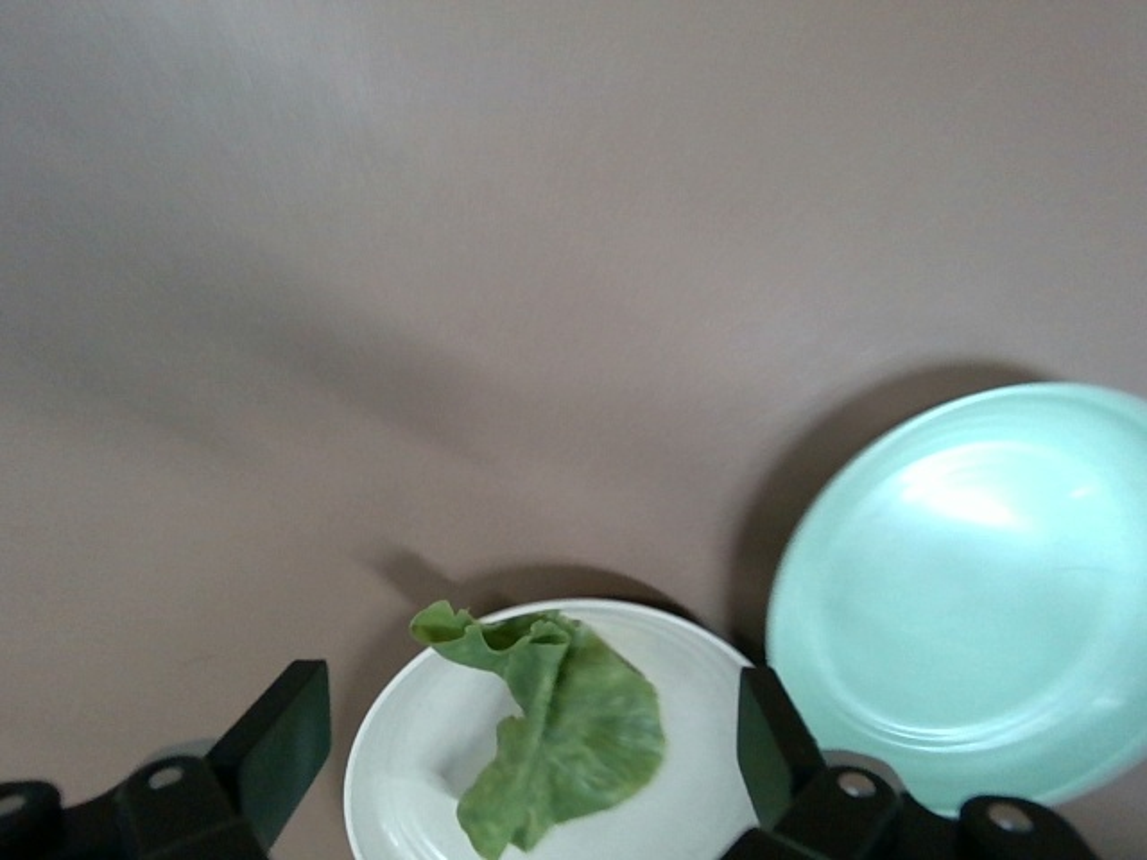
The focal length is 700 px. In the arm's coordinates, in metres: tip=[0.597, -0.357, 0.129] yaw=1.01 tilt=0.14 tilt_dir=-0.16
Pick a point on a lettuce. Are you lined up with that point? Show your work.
Lettuce: pixel (583, 748)
Where the gripper would land: (536, 515)
Error right in the image ~ 0.017 m
Error up in the image ~ -0.108 m
Image right, in the arm's axes = (cos(yaw), sin(yaw)) = (cos(1.01), sin(1.01)) = (0.532, 0.847)
Image up, in the arm's axes = (-sin(yaw), cos(yaw)) = (-0.847, 0.532)
Move = error right * image right + error up * image up = 0.017 * (0.532, 0.847) + (-0.108) * (-0.847, 0.532) = (0.101, -0.043) m
Goal = tip + move = (0.597, -0.357) + (0.101, -0.043) = (0.698, -0.400) m
Distance to move = sqrt(0.101**2 + (-0.043)**2) = 0.110 m
Lined up (within 0.02 m)? 0.110 >= 0.02, so no
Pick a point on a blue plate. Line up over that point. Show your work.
Blue plate: pixel (957, 627)
Where the gripper would land: (536, 515)
Error right in the image ~ 0.187 m
Error up in the image ~ -0.059 m
Image right, in the arm's axes = (cos(yaw), sin(yaw)) = (cos(1.01), sin(1.01)) = (0.532, 0.847)
Image up, in the arm's axes = (-sin(yaw), cos(yaw)) = (-0.847, 0.532)
Move = error right * image right + error up * image up = 0.187 * (0.532, 0.847) + (-0.059) * (-0.847, 0.532) = (0.149, 0.127) m
Goal = tip + move = (0.597, -0.357) + (0.149, 0.127) = (0.746, -0.230) m
Distance to move = sqrt(0.149**2 + 0.127**2) = 0.196 m
Lined up before the move (within 0.02 m)? 0.196 >= 0.02, so no
